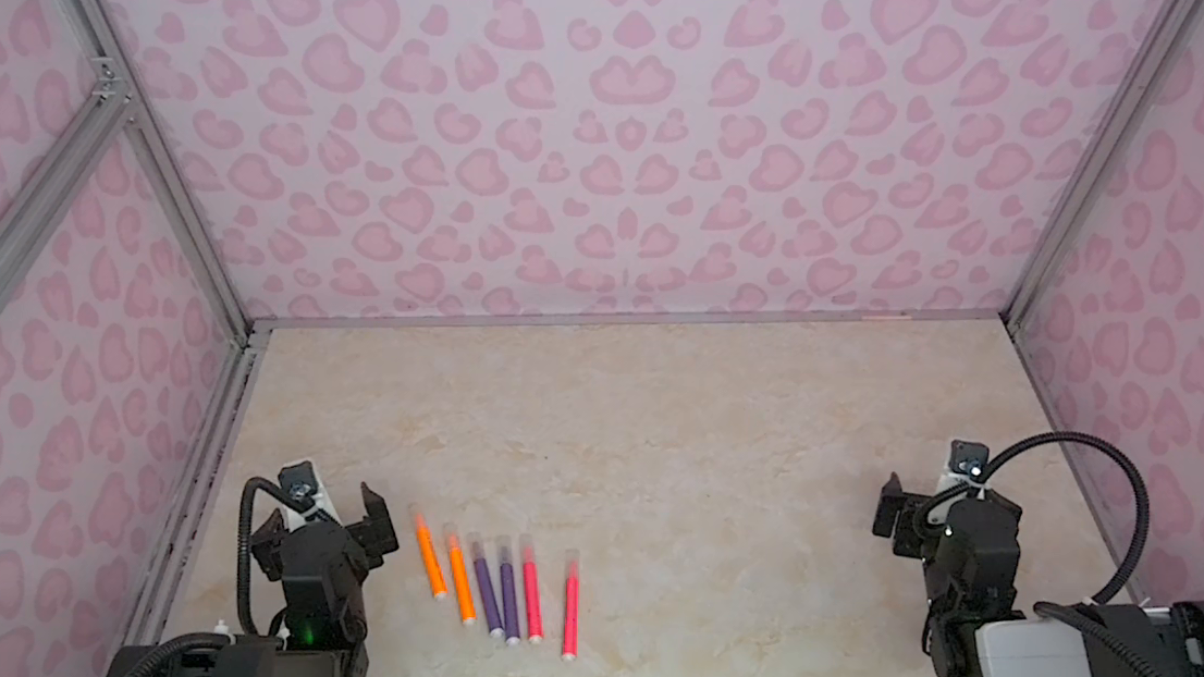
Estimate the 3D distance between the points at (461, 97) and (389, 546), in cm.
54.3
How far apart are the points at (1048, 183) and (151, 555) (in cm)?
126.8
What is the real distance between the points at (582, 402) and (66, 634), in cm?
66.0
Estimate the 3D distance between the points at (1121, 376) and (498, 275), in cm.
84.7
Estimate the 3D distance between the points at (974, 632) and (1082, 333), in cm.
63.3
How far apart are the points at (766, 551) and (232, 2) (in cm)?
87.9
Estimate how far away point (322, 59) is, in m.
0.95
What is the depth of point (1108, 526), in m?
1.06
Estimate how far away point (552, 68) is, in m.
0.98
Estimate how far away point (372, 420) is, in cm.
112.6
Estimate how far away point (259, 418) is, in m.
1.13
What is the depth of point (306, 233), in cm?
114.2
